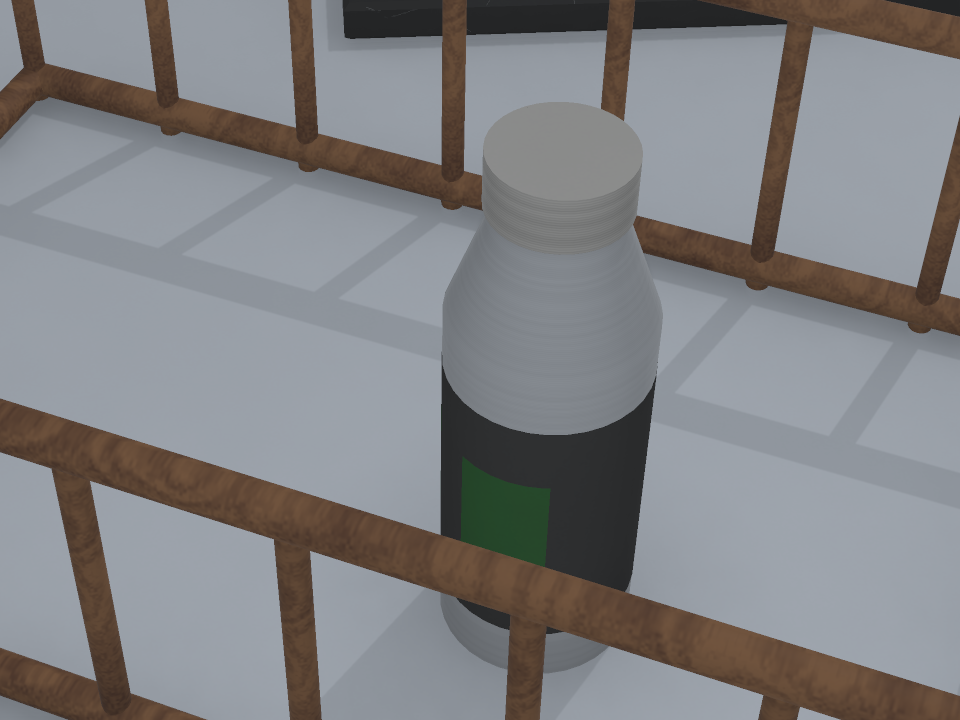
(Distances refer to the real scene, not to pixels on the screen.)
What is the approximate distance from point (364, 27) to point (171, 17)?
0.066m

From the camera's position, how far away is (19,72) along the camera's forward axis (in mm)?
567

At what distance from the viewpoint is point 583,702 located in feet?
1.370

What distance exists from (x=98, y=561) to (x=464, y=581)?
0.086m

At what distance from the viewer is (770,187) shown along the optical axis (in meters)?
0.493

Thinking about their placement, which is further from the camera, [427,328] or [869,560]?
[427,328]

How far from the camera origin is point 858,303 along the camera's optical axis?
0.506m

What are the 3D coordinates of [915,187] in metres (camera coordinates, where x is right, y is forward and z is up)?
(0.131, 0.553, 0.052)

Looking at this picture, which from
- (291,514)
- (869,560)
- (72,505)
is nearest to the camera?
(291,514)

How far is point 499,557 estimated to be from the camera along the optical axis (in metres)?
0.322

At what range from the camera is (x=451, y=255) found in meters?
0.526

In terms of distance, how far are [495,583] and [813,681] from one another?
5.6 centimetres

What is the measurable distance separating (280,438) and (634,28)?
0.212m

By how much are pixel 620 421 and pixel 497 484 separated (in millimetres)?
30

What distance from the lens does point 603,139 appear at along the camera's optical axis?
1.141 ft

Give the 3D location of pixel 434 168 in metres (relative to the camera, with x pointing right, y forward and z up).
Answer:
(-0.013, 0.536, 0.056)

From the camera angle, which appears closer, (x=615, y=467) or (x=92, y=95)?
(x=615, y=467)

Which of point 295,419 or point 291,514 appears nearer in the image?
point 291,514

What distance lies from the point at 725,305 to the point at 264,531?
217 millimetres

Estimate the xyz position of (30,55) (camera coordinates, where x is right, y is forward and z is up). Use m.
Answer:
(-0.137, 0.563, 0.093)

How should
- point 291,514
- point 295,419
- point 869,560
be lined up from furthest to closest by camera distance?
1. point 295,419
2. point 869,560
3. point 291,514

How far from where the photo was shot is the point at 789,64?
0.465 metres

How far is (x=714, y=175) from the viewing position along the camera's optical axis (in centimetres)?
55.5
